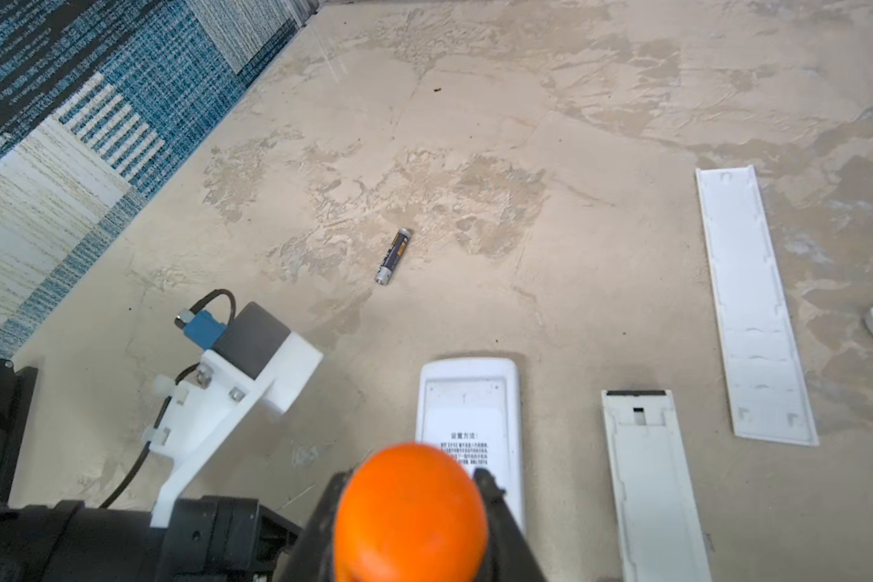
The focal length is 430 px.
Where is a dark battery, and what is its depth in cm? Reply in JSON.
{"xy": [396, 251], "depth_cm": 31.2}
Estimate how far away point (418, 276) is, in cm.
30.3
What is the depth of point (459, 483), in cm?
6.5
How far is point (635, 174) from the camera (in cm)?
28.4
